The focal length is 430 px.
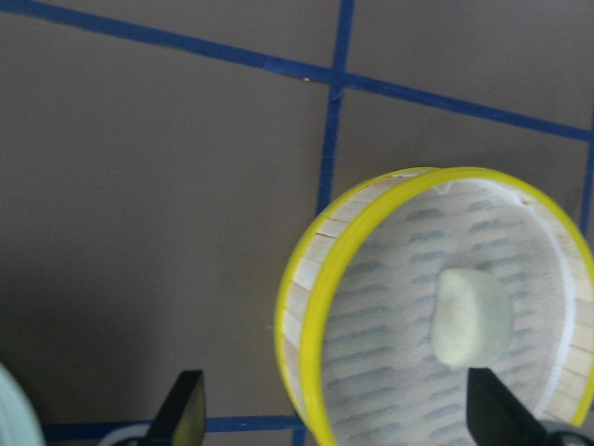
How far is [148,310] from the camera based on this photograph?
262 millimetres

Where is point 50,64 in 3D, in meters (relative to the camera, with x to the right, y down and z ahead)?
(-0.139, -0.088, 0.238)

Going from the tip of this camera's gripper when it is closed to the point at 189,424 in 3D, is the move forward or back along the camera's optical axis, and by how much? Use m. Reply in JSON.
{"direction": "back", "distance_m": 0.034}

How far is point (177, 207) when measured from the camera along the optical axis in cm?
26.4

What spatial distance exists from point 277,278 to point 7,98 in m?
0.19

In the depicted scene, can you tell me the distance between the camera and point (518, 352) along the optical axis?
0.977 feet

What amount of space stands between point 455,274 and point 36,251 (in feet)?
0.84

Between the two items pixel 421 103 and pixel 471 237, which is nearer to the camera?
pixel 471 237

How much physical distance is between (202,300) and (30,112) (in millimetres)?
145

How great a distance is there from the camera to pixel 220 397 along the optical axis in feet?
0.92

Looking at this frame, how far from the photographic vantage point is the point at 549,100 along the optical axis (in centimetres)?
35.2

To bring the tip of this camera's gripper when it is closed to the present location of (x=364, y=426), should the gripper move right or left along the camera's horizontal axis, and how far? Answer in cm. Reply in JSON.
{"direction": "right", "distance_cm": 2.9}

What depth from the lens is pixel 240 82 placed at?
0.891 feet

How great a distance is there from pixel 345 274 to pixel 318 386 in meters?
0.07

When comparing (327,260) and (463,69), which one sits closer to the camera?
(327,260)

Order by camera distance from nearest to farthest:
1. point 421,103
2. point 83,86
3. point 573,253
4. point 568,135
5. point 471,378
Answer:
point 471,378 → point 83,86 → point 573,253 → point 421,103 → point 568,135

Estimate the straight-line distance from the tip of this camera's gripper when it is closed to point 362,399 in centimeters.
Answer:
13.5

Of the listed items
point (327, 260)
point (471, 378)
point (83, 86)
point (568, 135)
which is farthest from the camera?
point (568, 135)

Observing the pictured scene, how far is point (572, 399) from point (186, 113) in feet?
1.01

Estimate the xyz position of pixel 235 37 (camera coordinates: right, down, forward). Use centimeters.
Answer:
(-4.1, -11.6, 26.9)

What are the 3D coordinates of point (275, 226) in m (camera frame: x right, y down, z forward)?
(-0.017, 0.003, 0.284)

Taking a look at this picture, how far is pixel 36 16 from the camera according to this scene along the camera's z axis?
0.23m

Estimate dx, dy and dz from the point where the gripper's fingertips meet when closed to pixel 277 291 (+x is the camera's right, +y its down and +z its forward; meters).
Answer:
(-0.028, -0.012, 0.126)

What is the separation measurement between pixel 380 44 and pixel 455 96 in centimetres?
7.1

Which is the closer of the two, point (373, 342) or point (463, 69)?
point (373, 342)

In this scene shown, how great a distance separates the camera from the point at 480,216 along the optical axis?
0.29 meters

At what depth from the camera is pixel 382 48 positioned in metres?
0.30
